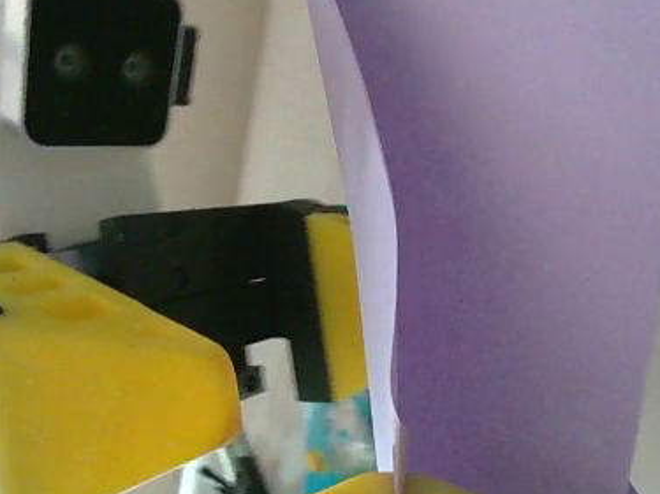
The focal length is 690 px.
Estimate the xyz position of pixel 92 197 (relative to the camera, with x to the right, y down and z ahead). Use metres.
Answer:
(-0.063, -0.013, 0.189)

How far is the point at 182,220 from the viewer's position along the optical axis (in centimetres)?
19.6

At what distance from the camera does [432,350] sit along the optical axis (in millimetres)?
101

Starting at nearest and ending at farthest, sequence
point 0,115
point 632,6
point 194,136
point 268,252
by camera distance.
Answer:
point 632,6 < point 0,115 < point 268,252 < point 194,136

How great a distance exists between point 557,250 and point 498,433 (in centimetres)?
2.9

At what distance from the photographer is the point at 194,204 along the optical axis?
0.71 metres

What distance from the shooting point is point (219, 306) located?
0.21 meters

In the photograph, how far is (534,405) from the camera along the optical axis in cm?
10.1

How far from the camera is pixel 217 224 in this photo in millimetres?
206

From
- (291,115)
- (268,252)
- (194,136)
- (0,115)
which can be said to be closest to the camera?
(0,115)

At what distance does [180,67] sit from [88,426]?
0.12 meters

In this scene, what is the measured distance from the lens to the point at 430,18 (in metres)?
0.10

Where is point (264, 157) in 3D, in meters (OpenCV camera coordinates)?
(-0.055, -0.077, 0.603)

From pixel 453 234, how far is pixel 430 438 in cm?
3.0

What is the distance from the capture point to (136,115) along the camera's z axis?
0.19m

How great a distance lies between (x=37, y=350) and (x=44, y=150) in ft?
0.31

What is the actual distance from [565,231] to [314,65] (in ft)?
1.41

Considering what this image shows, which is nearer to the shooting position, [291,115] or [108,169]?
[108,169]

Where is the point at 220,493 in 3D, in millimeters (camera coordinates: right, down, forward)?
(-93, 212, 598)

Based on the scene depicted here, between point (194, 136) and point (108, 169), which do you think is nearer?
point (108, 169)

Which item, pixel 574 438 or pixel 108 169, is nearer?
pixel 574 438

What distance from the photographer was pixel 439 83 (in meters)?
0.10
